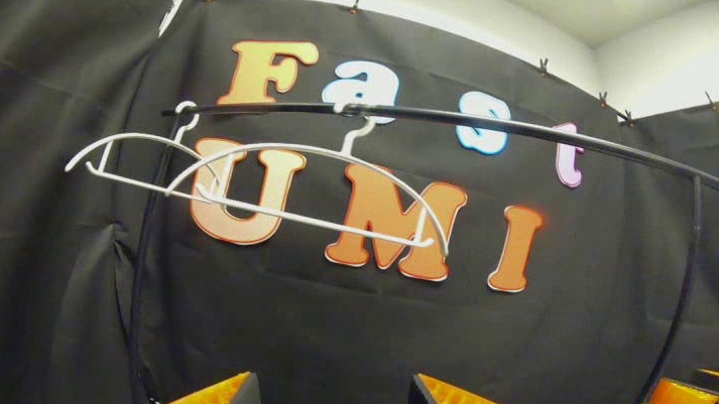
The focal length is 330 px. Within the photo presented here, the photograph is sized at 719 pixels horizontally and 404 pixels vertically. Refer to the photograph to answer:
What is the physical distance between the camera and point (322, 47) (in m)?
0.966

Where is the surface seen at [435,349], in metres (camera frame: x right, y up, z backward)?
(0.227, -0.479, -0.829)

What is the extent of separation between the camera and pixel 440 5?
105.5cm

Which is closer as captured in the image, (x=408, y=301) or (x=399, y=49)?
(x=408, y=301)

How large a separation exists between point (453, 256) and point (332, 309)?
1.243 ft

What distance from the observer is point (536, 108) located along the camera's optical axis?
3.079 ft

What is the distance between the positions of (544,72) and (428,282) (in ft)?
3.084

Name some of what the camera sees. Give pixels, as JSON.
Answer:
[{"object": "black rail", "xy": [503, 127]}]

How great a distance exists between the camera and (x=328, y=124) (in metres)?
0.910

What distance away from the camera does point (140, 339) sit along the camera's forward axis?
0.789 metres

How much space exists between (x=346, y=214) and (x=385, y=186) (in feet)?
0.452

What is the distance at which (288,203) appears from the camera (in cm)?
88.3

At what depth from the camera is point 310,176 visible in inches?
35.07

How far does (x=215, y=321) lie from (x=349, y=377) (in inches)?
17.58

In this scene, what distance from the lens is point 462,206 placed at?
888 mm

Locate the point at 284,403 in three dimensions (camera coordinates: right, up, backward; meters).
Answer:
(-0.226, -0.711, -0.802)

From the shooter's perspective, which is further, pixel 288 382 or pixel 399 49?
pixel 399 49
